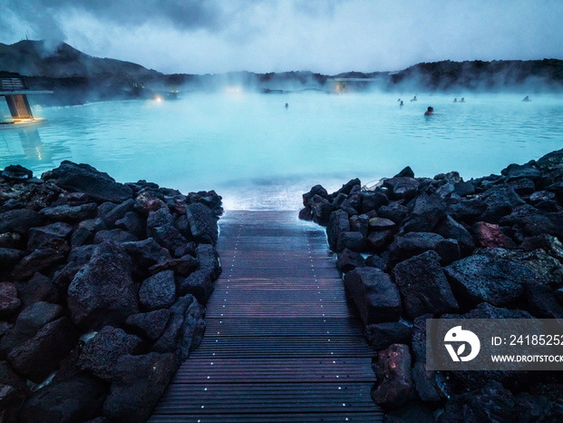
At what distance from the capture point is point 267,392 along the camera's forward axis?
1946mm

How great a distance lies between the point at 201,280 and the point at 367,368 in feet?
5.43

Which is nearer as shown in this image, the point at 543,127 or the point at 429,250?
the point at 429,250

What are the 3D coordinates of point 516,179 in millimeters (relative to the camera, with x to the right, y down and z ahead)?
(3878, -532, 4450)

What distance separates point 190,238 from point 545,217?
4032mm

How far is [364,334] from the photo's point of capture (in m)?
2.36

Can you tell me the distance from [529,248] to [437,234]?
80cm

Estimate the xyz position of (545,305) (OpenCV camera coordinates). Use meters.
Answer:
(1.97, 0.70, 2.01)

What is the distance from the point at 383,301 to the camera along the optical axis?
237cm

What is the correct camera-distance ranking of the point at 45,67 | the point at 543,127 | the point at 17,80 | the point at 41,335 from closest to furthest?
the point at 41,335 < the point at 17,80 < the point at 543,127 < the point at 45,67

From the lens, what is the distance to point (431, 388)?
1823 mm

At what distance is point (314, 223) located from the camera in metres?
4.35

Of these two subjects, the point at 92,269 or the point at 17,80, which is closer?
the point at 92,269

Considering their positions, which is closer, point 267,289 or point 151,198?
point 267,289

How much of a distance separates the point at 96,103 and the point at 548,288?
4665 centimetres

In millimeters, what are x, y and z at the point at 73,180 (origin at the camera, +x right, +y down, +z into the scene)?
(-3050, -460, 3990)

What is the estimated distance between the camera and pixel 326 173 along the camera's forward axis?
1016 cm

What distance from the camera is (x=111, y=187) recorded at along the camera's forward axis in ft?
13.4

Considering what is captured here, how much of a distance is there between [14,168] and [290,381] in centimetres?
585

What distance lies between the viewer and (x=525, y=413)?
4.85ft

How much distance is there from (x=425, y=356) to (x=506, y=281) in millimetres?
1002

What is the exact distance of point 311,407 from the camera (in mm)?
1860

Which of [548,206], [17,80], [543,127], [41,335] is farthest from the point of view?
[543,127]
